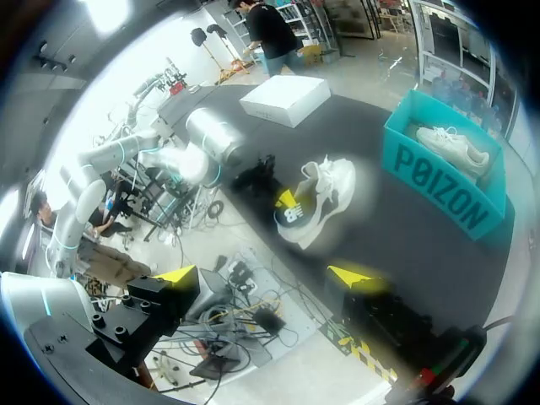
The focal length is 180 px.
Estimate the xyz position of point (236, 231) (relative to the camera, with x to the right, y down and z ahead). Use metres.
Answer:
(-0.239, 0.234, 1.534)

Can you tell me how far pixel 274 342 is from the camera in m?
0.863

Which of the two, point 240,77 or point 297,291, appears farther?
point 240,77

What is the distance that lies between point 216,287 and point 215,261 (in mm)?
431

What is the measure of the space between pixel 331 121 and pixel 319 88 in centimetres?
18.0

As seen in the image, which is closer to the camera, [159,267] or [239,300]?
[239,300]

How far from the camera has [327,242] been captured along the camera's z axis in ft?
1.420

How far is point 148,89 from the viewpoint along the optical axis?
1135 millimetres

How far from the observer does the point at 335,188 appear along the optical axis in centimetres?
42.5

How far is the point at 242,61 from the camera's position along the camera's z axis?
12.590 ft

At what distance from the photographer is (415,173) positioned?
1.090 feet

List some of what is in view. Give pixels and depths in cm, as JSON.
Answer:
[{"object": "shoe", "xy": [321, 198], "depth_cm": 38.4}]

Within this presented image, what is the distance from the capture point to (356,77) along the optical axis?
1.893 metres

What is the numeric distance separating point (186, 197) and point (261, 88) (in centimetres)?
159.4

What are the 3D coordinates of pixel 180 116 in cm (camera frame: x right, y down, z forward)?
(-90.5, -95.0, 160.6)

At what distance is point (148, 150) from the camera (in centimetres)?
47.5

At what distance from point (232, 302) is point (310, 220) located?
3.342ft

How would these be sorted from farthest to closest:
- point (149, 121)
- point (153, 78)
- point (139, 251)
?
point (149, 121) → point (139, 251) → point (153, 78)
